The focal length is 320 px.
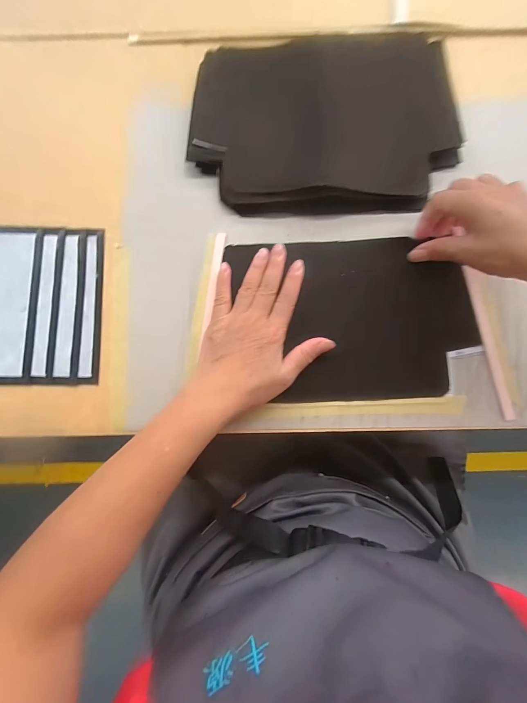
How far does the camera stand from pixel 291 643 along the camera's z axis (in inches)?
7.41

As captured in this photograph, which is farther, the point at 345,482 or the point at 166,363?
the point at 345,482

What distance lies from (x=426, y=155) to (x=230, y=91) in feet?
0.736

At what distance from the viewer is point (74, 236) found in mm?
357

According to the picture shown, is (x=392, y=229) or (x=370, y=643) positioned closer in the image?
(x=370, y=643)

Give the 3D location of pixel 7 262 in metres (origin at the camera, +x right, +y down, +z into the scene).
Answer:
(-0.275, -0.095, 0.346)

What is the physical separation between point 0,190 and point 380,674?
20.61 inches

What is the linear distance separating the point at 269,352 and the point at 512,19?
644 millimetres

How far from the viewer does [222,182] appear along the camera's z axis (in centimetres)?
34.6

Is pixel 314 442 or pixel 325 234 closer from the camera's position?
pixel 325 234

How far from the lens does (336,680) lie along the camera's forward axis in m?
0.163

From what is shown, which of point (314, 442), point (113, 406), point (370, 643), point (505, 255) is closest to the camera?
point (370, 643)

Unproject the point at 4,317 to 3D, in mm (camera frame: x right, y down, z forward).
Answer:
(-275, -36, 341)

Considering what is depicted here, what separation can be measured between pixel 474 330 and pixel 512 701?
29.3cm

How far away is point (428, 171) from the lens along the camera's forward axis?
34.9 cm

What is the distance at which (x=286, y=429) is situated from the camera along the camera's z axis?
0.338 meters

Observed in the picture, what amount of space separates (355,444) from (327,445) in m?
0.040

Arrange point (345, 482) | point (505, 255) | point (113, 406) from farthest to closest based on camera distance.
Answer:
point (345, 482)
point (113, 406)
point (505, 255)

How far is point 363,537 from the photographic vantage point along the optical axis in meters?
0.308

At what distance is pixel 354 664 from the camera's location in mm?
169

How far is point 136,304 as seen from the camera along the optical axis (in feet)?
1.140

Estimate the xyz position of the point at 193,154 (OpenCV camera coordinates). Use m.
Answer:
(-0.077, -0.216, 0.353)

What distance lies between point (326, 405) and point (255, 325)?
0.369 feet
